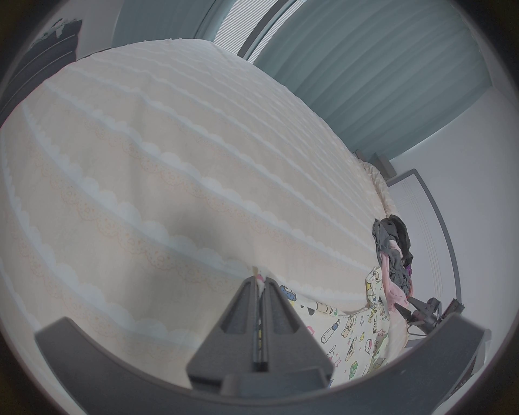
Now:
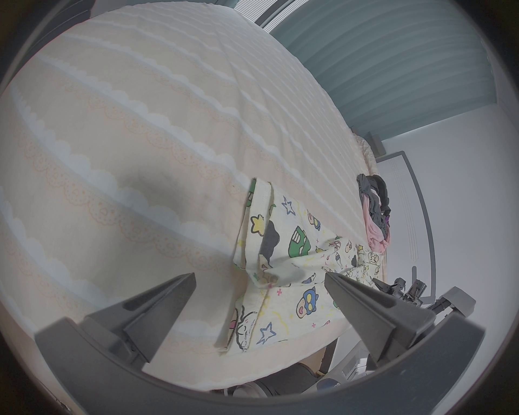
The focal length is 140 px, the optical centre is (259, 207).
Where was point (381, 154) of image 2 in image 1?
[391, 176]
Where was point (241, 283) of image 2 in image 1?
out of view
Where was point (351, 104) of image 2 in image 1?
[353, 128]
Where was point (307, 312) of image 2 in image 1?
out of view
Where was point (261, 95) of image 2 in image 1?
[194, 207]
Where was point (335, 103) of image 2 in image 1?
[335, 129]
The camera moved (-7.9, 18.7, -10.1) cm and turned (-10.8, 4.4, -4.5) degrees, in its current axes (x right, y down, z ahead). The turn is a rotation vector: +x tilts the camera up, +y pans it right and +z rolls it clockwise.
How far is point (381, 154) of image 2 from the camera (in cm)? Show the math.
In image 1: (391, 176)
Lens distortion: too large to triangulate
Estimated depth ~ 126.0 cm
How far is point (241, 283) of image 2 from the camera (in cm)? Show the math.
In image 1: out of view, so can't triangulate
Estimated depth ~ 12.3 cm
